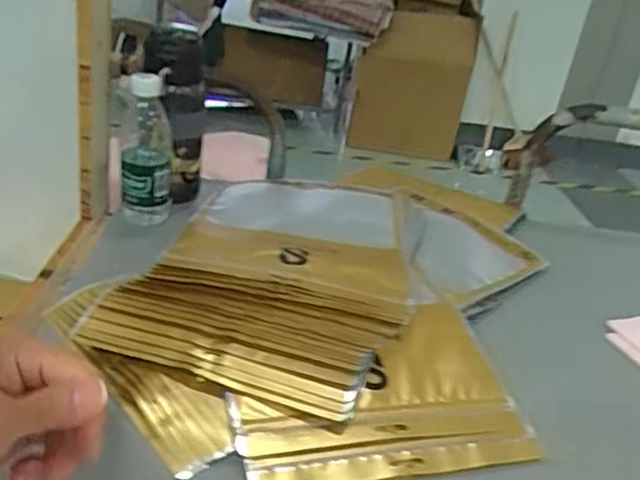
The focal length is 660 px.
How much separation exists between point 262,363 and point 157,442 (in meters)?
0.101

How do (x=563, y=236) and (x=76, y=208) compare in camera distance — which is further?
(x=563, y=236)

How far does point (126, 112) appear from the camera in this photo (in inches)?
29.97

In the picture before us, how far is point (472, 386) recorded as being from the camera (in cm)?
58.2

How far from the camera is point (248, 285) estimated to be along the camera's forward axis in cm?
59.9

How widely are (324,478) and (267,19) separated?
246.9 cm

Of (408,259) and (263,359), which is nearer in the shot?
(263,359)

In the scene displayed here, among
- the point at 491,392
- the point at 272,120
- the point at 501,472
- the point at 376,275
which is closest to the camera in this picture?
the point at 501,472

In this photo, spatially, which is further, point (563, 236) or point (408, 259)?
point (563, 236)

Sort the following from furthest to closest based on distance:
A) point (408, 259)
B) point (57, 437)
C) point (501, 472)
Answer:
point (408, 259), point (501, 472), point (57, 437)

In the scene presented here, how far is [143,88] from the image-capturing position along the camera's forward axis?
2.324 feet

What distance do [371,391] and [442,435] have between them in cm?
6.6

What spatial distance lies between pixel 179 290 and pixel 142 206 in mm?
234

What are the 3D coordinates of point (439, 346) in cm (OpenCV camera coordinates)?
(11.0, 9.8, 60.5)

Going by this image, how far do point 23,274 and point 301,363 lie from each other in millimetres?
478

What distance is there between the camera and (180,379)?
1.738 feet

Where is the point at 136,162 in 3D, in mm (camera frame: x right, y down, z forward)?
(-220, -93, 788)

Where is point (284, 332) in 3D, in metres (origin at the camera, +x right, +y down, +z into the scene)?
(-0.031, 0.079, 0.563)

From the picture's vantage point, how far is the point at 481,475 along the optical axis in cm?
51.2

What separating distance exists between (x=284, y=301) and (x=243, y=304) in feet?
0.118

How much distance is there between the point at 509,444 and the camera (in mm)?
536

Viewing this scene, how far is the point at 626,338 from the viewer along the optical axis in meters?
0.703

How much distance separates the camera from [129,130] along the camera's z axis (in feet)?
2.543
